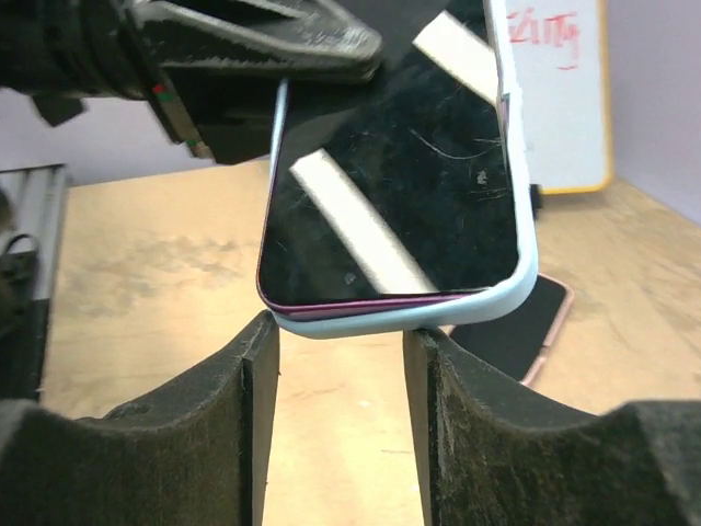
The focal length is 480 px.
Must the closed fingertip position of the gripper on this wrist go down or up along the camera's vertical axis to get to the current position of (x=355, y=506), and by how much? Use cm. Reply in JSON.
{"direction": "down", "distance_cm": 13.5}

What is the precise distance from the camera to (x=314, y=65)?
14.9cm

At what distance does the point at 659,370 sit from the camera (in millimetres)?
389

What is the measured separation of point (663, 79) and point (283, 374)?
0.61 m

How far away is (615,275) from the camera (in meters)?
0.49

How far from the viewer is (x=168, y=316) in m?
0.42

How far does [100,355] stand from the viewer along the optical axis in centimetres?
38.0

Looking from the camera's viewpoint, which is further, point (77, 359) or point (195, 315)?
point (195, 315)

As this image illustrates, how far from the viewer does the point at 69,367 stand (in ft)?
1.21

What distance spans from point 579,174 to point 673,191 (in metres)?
0.16

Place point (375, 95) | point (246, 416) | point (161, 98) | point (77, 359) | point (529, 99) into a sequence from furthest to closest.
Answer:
1. point (529, 99)
2. point (77, 359)
3. point (161, 98)
4. point (375, 95)
5. point (246, 416)

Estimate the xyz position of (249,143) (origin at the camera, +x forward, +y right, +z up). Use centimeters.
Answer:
(18.7, -4.0, 4.7)

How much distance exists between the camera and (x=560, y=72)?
0.56 meters

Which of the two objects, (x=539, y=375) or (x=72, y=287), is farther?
(x=72, y=287)

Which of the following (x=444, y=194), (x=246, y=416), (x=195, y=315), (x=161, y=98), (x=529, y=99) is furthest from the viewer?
(x=529, y=99)

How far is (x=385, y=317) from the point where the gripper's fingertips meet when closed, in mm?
35

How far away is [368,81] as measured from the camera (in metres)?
0.15

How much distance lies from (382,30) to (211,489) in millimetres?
146

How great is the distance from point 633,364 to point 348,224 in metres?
0.37

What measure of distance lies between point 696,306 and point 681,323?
38 millimetres

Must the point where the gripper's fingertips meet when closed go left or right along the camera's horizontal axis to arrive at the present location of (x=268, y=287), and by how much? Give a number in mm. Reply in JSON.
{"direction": "left", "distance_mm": 19}

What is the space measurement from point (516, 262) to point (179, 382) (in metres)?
0.08

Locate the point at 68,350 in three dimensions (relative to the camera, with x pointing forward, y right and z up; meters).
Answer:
(0.382, -0.230, -0.071)

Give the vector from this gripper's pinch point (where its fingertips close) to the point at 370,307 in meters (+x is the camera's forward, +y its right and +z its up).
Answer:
(-0.033, 0.007, 0.007)

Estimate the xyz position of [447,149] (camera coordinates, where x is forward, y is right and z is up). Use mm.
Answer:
(130, 26, 31)

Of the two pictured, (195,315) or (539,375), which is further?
(195,315)

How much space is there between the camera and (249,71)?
0.516 ft
